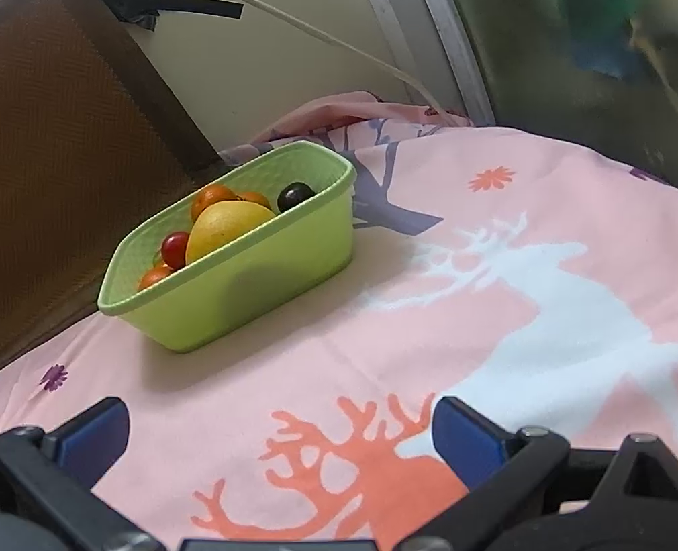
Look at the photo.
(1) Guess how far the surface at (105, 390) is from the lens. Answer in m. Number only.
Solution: 0.29
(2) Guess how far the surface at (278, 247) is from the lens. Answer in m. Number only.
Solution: 0.27
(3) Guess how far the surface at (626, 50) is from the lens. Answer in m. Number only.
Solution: 0.35
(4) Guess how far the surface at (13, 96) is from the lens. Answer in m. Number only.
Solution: 0.41
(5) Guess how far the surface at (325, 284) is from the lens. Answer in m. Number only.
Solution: 0.30
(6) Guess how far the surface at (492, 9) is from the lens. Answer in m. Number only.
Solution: 0.46
